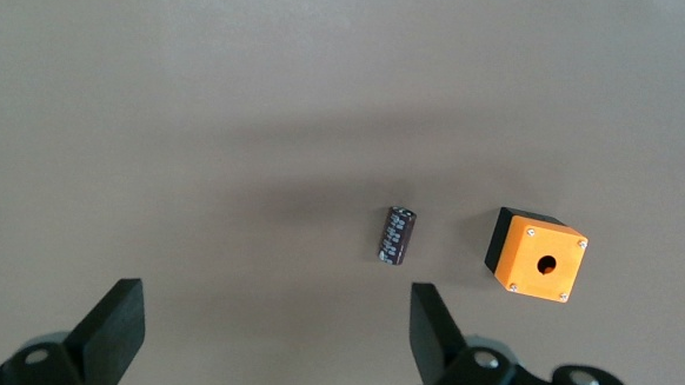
Query: How far does the orange box seen at (534, 256) sit to either side of the jaws? A rough figure will do. Reply in plain English.
Result: I'd say 256 mm right.
Query: How far does the hand need to go straight ahead to be even with the orange box seen at (534, 256)? A rough figure will do. Reply in plain English.
Result: I'd say 313 mm.
